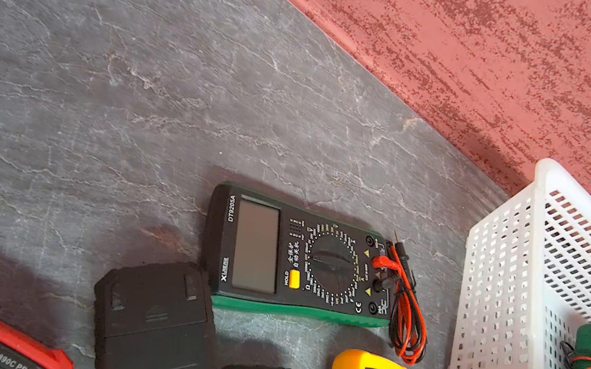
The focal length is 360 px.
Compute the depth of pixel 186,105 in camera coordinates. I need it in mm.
302 mm
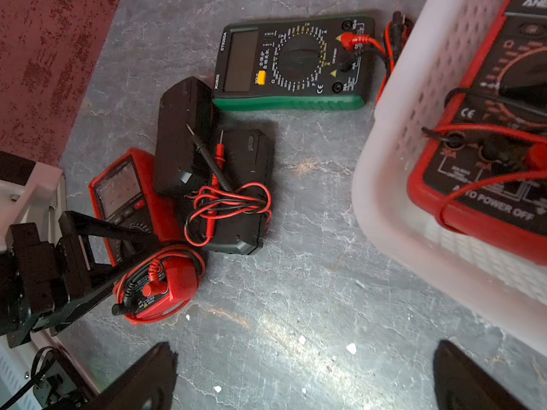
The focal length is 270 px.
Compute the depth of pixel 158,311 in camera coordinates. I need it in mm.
286 mm
